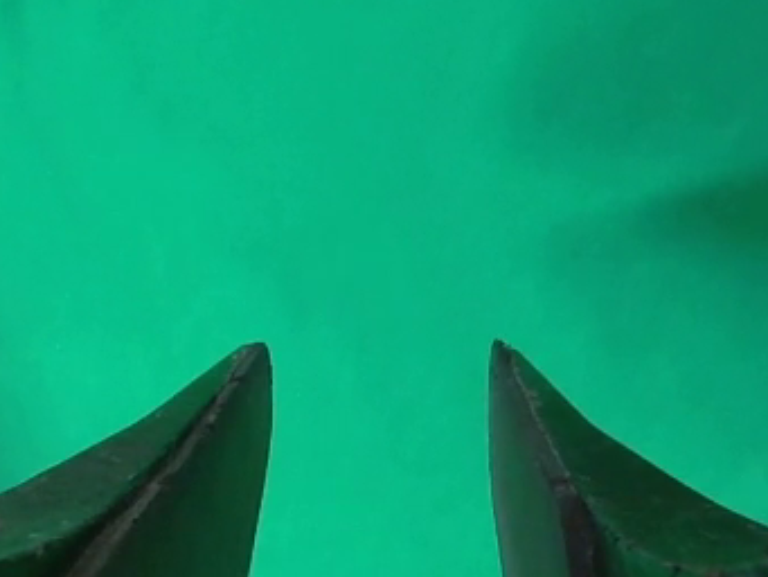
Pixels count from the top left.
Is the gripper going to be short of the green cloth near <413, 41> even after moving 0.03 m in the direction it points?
Yes.
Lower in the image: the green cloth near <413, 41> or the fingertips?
The fingertips.
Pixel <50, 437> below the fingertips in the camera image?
Yes.
